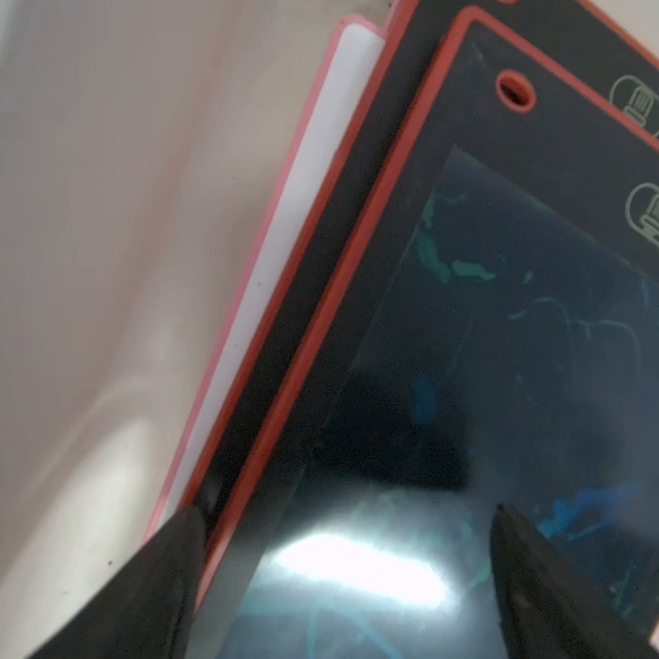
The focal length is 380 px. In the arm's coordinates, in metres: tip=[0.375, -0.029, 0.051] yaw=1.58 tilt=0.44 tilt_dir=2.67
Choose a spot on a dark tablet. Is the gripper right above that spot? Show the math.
Dark tablet: pixel (558, 330)
Where the gripper would land: (335, 523)
Error right in the picture ~ 0.061 m
Error up in the picture ~ 0.044 m
Picture right, in the arm's axes = (cos(yaw), sin(yaw)) = (cos(1.58), sin(1.58)) = (-0.009, 1.000)
Picture up, in the arm's axes = (-sin(yaw), cos(yaw)) = (-1.000, -0.009)
Move = error right * picture right + error up * picture up = 0.061 * (-0.009, 1.000) + 0.044 * (-1.000, -0.009) = (-0.045, 0.061) m
Target = tip + move = (0.375, -0.029) + (-0.045, 0.061) = (0.330, 0.032) m
Distance to move = sqrt((-0.045)**2 + 0.061**2) = 0.076 m
Lined up (within 0.02 m)? 0.076 >= 0.02, so no
